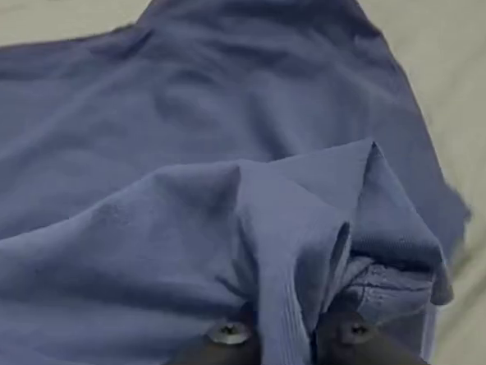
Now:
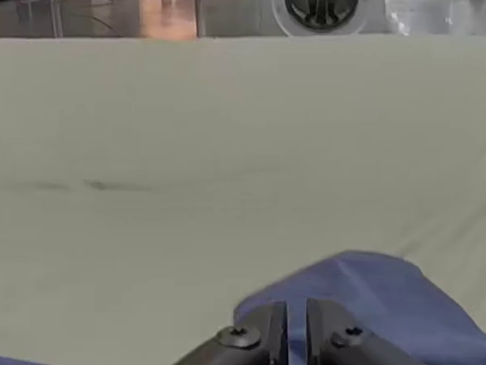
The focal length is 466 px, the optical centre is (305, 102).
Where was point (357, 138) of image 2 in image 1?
out of view
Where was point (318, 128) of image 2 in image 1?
out of view
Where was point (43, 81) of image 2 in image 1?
out of view
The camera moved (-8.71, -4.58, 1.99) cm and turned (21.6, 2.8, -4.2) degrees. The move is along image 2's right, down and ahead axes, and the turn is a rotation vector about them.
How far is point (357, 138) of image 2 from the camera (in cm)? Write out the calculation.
Match in image 1: out of view, so can't triangulate
Estimated depth ≈ 55.8 cm
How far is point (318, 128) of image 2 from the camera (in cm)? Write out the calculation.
Match in image 1: out of view, so can't triangulate
Estimated depth ≈ 58.7 cm
